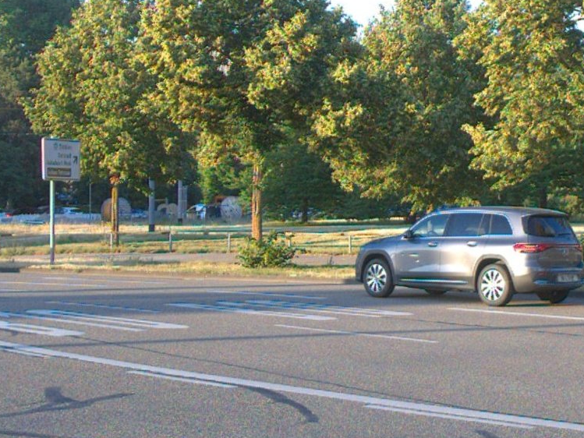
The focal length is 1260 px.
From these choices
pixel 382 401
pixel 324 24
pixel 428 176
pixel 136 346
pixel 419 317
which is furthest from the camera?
pixel 428 176

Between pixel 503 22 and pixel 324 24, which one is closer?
pixel 503 22

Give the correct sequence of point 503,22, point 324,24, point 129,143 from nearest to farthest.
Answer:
point 503,22
point 324,24
point 129,143

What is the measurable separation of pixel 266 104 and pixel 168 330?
16.0 metres

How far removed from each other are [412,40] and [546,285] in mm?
19364

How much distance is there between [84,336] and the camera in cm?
1561

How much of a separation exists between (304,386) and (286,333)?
5.10 metres

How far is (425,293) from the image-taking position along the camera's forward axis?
24469mm

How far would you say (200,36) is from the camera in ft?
106

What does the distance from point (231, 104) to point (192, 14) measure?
10.9ft

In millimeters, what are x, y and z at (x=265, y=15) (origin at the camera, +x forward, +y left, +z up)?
(32365, 678, 4970)

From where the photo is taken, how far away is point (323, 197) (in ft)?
260

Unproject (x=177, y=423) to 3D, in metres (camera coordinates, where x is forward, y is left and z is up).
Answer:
(9.12, 0.82, -1.40)

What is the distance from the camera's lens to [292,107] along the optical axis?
34.7 metres

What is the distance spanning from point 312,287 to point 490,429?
56.6ft

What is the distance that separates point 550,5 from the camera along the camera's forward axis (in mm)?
26712

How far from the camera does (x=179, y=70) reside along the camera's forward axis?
3161 centimetres

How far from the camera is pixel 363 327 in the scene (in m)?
17.1

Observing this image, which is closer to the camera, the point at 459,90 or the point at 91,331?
the point at 91,331

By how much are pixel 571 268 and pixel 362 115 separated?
11980 millimetres

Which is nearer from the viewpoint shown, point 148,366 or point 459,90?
point 148,366

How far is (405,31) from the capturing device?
38.8 metres

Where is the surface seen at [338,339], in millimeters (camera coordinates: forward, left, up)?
(15392, -578, -1398)
